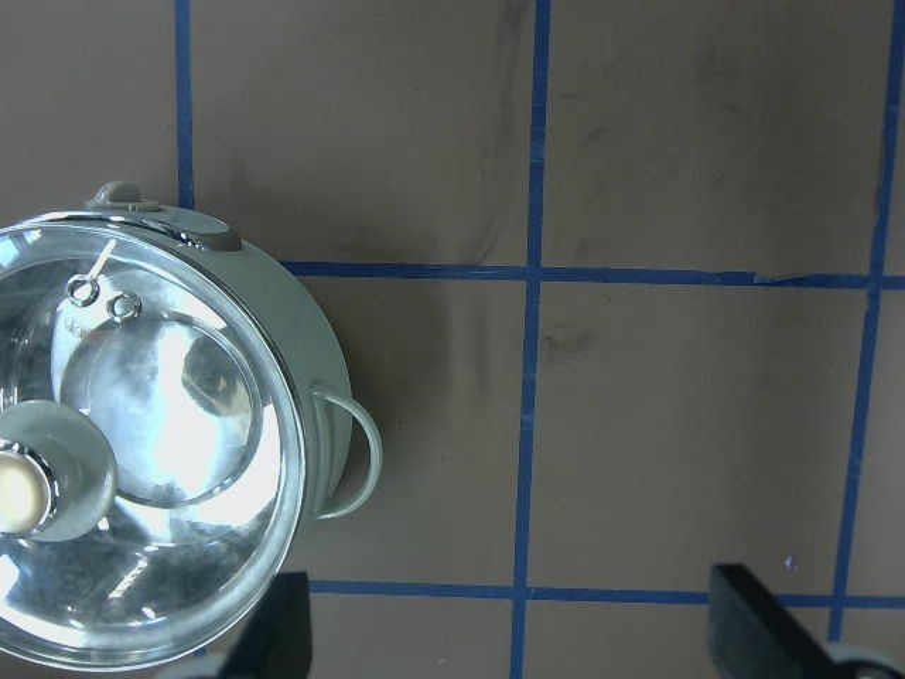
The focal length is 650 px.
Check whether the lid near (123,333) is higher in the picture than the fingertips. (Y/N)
Y.
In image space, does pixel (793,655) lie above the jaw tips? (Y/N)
N.
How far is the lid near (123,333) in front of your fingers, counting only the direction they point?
9.9 in from the fingertips.
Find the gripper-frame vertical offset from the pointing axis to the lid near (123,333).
Shift 1.5 in up.
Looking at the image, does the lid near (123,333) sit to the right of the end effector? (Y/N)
N
